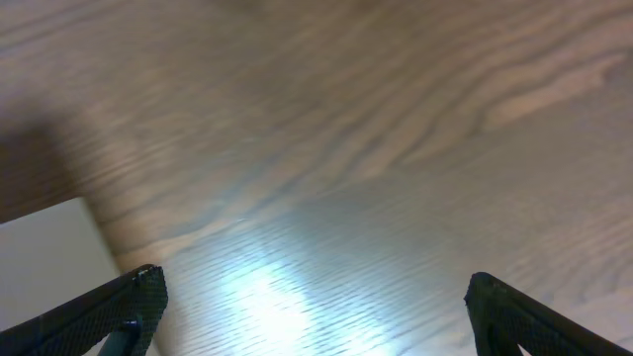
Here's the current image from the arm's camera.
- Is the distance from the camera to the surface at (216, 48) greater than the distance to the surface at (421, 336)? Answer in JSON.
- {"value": false}
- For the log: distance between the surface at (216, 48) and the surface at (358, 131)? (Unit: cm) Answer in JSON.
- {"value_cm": 12.5}
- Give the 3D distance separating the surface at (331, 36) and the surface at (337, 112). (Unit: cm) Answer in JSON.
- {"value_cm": 5.6}
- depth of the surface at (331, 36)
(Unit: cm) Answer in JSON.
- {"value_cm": 24.0}
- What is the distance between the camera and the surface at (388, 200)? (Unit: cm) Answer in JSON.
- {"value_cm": 26.3}
